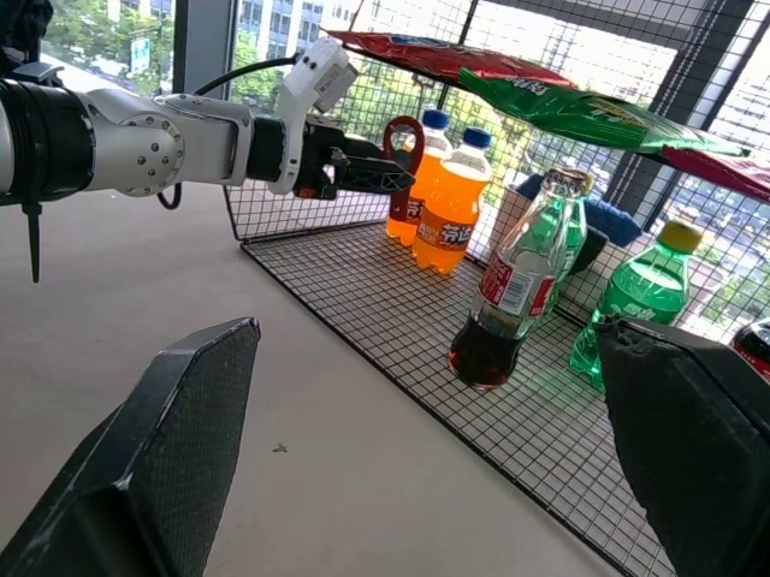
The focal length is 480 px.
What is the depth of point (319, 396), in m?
0.326
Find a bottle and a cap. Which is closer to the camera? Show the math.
Bottle: at (450, 210), depth ≈ 47.8 cm
Cap: at (677, 235), depth ≈ 35.8 cm
Comparison: 35.8 < 47.8
Closer to the camera: cap
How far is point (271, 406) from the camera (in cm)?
30.7
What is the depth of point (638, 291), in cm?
36.8
